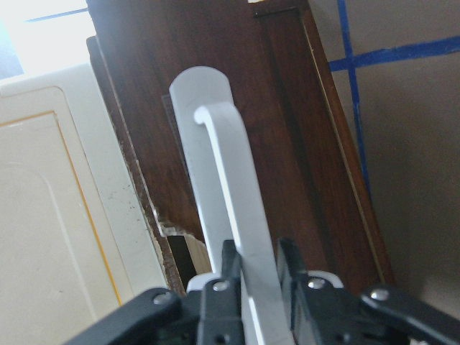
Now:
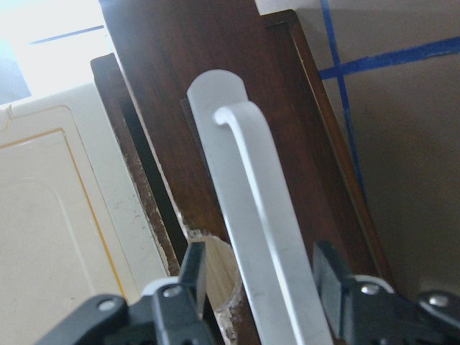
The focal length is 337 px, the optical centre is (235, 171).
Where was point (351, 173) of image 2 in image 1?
[357, 171]
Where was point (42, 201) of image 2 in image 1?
[31, 188]
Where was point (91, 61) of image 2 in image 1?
[87, 39]
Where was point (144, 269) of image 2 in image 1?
[138, 263]
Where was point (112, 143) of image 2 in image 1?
[107, 129]
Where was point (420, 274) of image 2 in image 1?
[424, 278]
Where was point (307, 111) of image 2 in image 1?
[314, 104]
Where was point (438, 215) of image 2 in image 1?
[449, 220]
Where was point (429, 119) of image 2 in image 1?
[447, 118]
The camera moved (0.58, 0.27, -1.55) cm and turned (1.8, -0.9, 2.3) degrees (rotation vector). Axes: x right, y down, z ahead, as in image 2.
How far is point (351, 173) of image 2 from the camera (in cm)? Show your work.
In image 1: (357, 171)
Lens distortion: small
Corrected for the turn = (357, 171) rotated by (-1.8, 0.9, -2.3) degrees = (363, 177)
Parallax in x = 363 − 351 = 12 px
Pixels from centre = 363 − 235 = 128 px
Depth = (focal length × move right − pixels from centre × move ahead) ÷ parallax = (337 × 0.58 − 128 × (-1.55)) ÷ 12 = (195.46 − (-198.4)) ÷ 12 = 393.86 ÷ 12 = 32.8 cm
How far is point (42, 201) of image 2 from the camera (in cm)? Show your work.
In image 1: (31, 188)
Lens distortion: small
Corrected for the turn = (31, 188) rotated by (-1.8, 0.9, -2.3) degrees = (39, 206)
Parallax in y = 206 − 201 = 5 px, too small to triangulate
Depth by eye ≈ 27.9 cm
